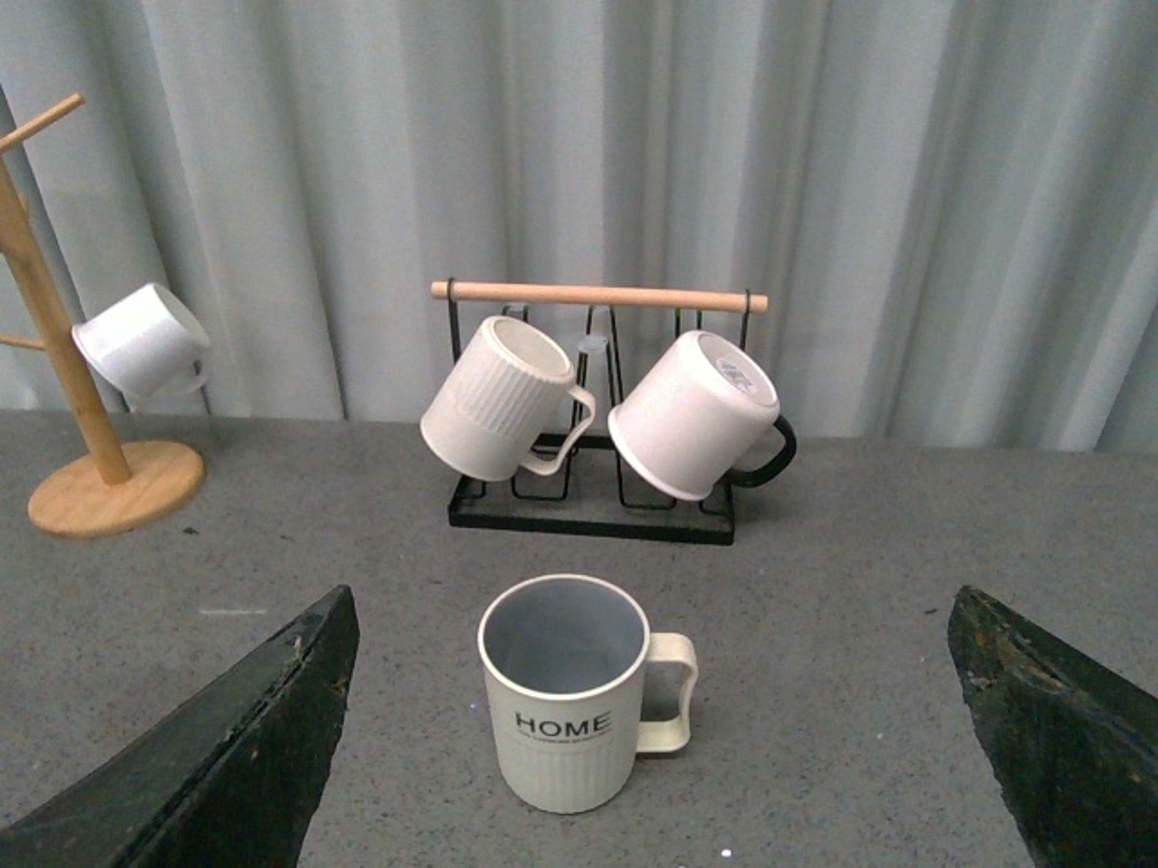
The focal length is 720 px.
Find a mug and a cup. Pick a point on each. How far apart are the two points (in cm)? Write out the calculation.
Mug: at (569, 642), depth: about 40.7 cm
Cup: at (500, 396), depth: about 49.1 cm
Offset in the image plane: about 15.2 cm
Depth offset = 49.1 - 40.7 = 8.4 cm
Total distance = sqrt(offset in the image plane^2 + depth offset^2) = sqrt(15.2^2 + 8.4^2) = 17.4 cm
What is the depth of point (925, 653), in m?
0.460
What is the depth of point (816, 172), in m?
0.616
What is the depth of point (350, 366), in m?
0.709
